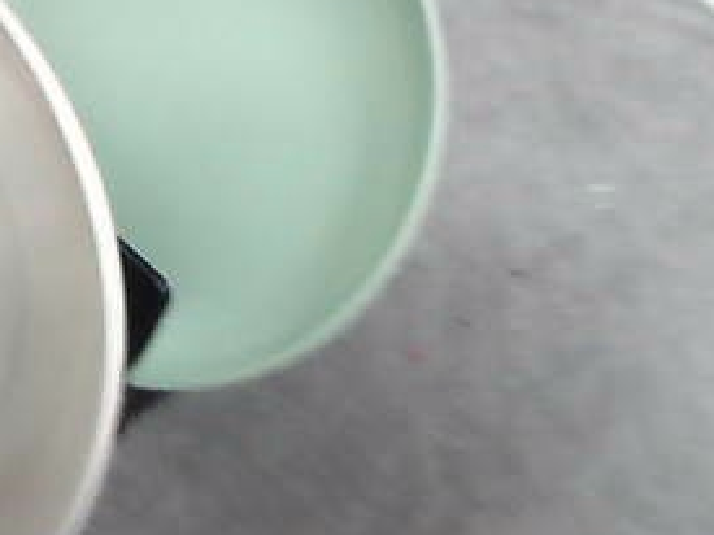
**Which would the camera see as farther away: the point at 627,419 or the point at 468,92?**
The point at 468,92.

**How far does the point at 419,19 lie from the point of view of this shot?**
About 0.40 metres.

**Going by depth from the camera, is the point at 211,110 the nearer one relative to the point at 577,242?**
Yes.

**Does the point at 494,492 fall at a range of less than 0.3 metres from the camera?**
No.

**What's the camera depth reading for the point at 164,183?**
About 0.45 metres.

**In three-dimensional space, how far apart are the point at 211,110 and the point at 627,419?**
About 0.25 metres.

